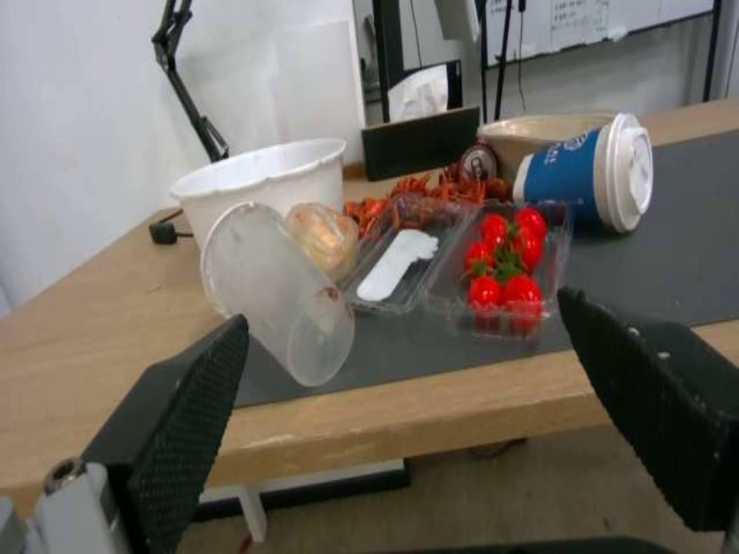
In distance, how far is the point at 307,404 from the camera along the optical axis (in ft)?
0.858

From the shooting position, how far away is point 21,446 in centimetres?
28.1

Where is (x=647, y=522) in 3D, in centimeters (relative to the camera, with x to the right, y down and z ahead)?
(69.4, 44.2, 91.9)

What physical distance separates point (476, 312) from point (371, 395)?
87mm

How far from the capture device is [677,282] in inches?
11.87

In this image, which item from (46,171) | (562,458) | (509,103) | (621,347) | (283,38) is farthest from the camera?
(509,103)

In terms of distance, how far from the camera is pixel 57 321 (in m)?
0.446

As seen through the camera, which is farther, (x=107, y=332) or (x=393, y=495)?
(x=393, y=495)

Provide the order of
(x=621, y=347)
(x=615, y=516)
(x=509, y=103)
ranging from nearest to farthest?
(x=621, y=347), (x=615, y=516), (x=509, y=103)

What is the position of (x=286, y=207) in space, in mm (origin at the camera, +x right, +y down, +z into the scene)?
(-88, -62, 407)

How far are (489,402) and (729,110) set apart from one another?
0.831 meters

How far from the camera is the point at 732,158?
50.1 cm

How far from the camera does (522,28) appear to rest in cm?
231.2

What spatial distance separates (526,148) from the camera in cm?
45.9

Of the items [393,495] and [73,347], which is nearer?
[73,347]

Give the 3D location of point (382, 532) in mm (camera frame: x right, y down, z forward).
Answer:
(39, 507, 1017)

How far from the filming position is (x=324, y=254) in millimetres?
366

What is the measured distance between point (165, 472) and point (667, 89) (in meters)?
3.670

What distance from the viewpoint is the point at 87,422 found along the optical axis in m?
0.294

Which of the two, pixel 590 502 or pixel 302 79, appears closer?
pixel 302 79

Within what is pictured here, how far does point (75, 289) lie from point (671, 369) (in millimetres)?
642

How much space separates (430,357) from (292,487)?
0.964 meters

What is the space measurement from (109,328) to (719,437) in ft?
1.598
